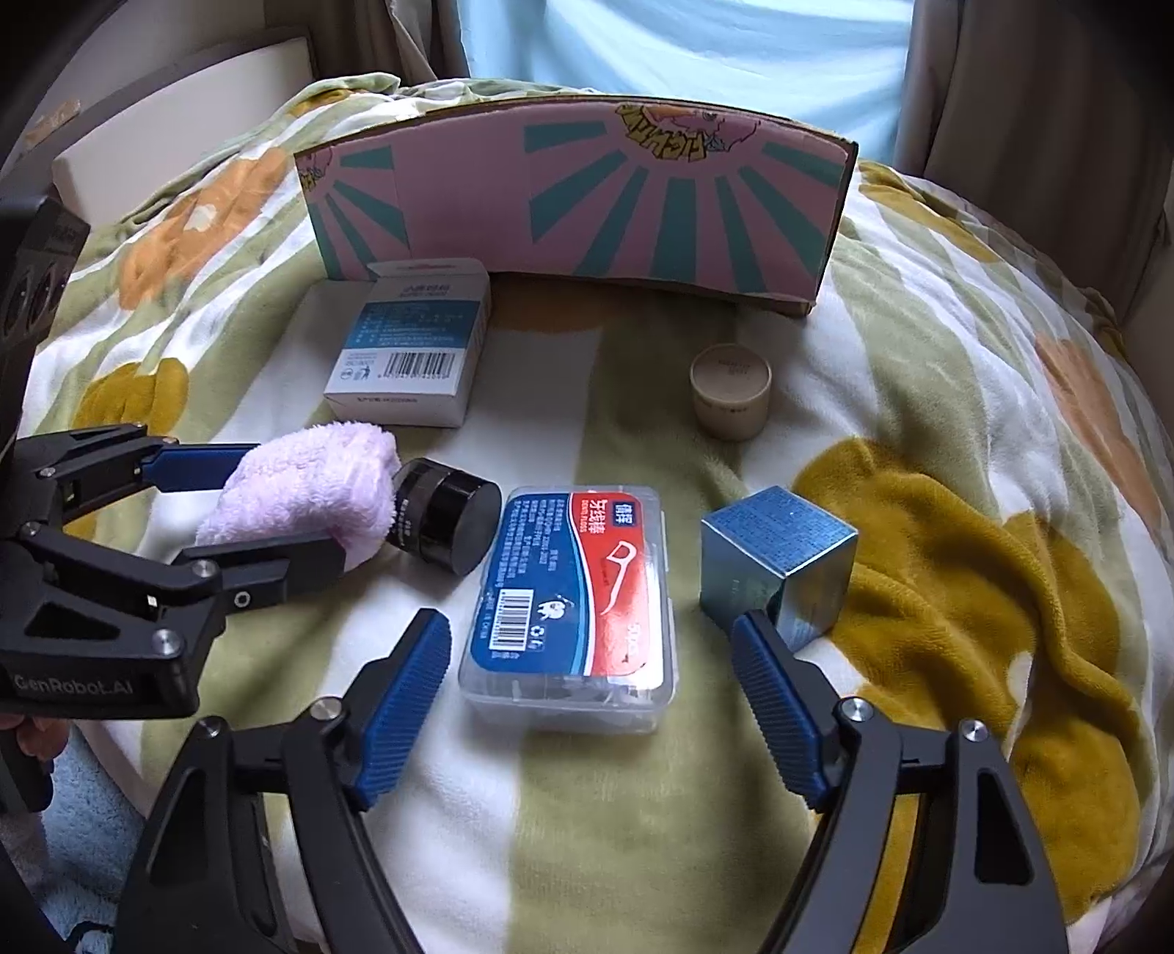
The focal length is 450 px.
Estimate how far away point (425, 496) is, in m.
0.137
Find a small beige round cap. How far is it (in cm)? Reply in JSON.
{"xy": [731, 393], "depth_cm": 16.0}
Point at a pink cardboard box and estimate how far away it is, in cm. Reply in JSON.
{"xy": [580, 206], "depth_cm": 17.8}
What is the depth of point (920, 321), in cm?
18.3
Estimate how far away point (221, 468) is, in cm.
12.9
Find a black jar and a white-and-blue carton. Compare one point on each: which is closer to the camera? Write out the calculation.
Black jar: at (445, 525), depth ≈ 13.5 cm
White-and-blue carton: at (412, 353), depth ≈ 18.2 cm
Compare the depths: 13.5 < 18.2
Answer: black jar
